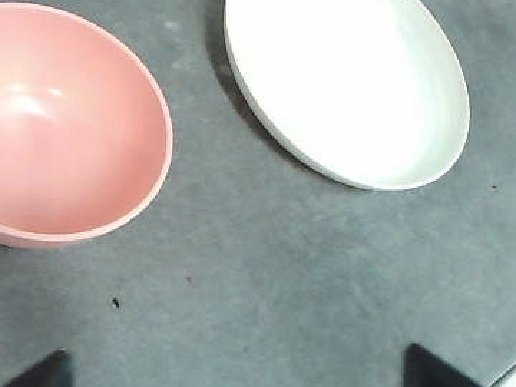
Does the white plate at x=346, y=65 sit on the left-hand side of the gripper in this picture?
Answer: no
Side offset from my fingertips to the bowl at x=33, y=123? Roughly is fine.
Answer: It's 11 cm to the left.
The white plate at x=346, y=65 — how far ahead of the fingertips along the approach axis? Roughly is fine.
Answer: Something like 38 cm.
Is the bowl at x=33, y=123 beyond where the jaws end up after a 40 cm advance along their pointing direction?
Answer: no
